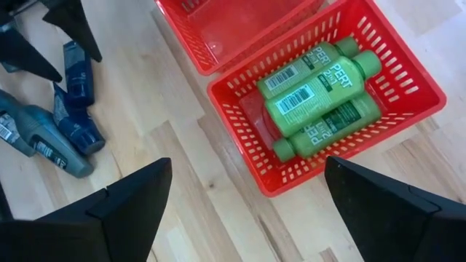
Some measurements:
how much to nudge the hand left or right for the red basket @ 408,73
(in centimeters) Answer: I'd say 12.7 centimeters right.
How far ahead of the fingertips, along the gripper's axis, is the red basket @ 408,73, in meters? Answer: Around 0.092 meters forward.
